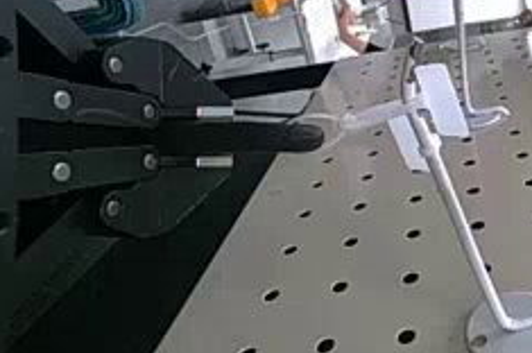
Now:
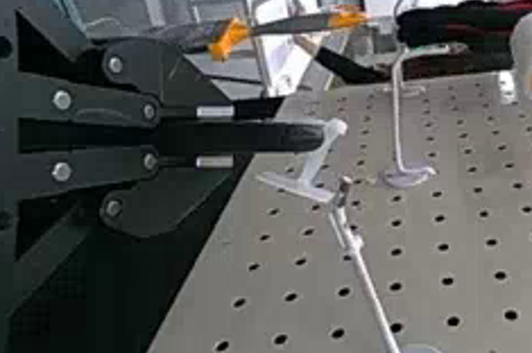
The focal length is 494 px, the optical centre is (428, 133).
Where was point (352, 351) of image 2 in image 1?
[430, 297]
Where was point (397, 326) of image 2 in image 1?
[487, 267]
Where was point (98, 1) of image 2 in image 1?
[154, 7]
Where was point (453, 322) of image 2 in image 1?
out of view
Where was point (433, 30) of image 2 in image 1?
out of view
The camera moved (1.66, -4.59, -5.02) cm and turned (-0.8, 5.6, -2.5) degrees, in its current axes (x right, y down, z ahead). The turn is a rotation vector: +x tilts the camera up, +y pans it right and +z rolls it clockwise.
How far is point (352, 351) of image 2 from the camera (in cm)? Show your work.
In image 1: (430, 297)
Lens distortion: small
Corrected for the turn = (430, 297) rotated by (0.8, -5.6, 2.5) degrees = (375, 289)
Disparity in y = 289 - 351 = -62 px
Pixels from centre = 289 - 133 = 156 px
Depth = (focal length × move down - pixels from centre × move ahead) / disparity = (494 × (-4.59) - 156 × (-5.02)) / (-62) = (-2267.46 - (-783.12)) / (-62) = -1484.34 / (-62) = 23.9 cm
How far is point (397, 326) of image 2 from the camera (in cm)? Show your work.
In image 1: (487, 267)
Lens distortion: small
Corrected for the turn = (487, 267) rotated by (0.8, -5.6, 2.5) degrees = (433, 260)
Disparity in y = 260 - 326 = -66 px
Pixels from centre = 260 - 133 = 127 px
Depth = (focal length × move down - pixels from centre × move ahead) / disparity = (494 × (-4.59) - 127 × (-5.02)) / (-66) = (-2267.46 - (-637.54)) / (-66) = -1629.92 / (-66) = 24.7 cm
